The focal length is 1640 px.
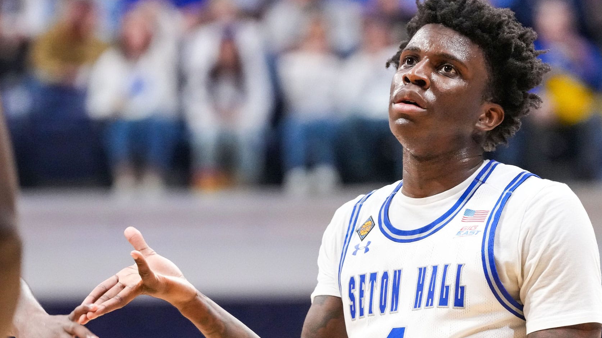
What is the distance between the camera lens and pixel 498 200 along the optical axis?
231 inches

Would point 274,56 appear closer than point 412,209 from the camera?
No

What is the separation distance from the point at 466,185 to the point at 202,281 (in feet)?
30.8

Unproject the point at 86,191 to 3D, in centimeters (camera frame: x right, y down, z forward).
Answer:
(-213, 22, 1624)

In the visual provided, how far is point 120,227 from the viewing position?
1578 centimetres

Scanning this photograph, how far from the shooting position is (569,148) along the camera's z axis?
15.4 m

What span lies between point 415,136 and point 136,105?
1005 cm

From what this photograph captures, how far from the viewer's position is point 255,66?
16.1m

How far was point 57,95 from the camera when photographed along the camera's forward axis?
16208 mm

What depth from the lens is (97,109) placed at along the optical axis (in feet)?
52.6

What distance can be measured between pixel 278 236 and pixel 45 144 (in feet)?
8.01

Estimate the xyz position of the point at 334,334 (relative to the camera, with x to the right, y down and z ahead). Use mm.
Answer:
(135, 659, 6544)

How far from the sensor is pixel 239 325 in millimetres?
6471

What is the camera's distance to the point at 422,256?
5.87 metres

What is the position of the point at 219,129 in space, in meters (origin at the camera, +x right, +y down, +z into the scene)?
(-0.79, -0.38, 15.85)

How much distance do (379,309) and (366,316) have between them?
0.37ft

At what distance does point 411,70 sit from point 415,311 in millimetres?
1018

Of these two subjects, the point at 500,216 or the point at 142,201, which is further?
the point at 142,201

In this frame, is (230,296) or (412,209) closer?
(412,209)

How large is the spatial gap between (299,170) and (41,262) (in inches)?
103

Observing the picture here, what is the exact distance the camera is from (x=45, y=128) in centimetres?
1580
